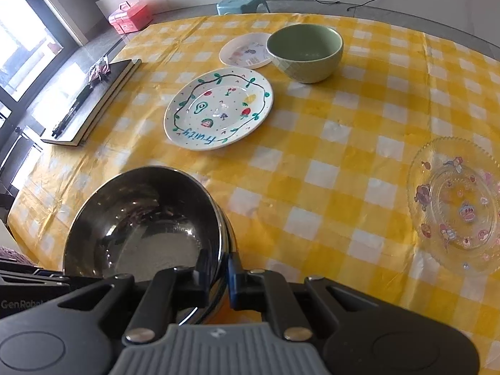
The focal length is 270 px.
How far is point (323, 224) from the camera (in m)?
0.229
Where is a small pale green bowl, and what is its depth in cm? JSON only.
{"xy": [308, 52], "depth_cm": 31.0}
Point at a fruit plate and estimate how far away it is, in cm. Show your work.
Location: (225, 104)
Endpoints: (166, 134), (269, 83)
Span in pixels = sqrt((269 - 166)**2 + (134 - 83)**2) = 115 px
Real span ~ 14.5 cm
Depth = focal length * real span / span in pixels = 270 * 14.5 / 115 = 34.0 cm
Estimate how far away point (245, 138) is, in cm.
30.2
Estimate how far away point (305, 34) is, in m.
0.300
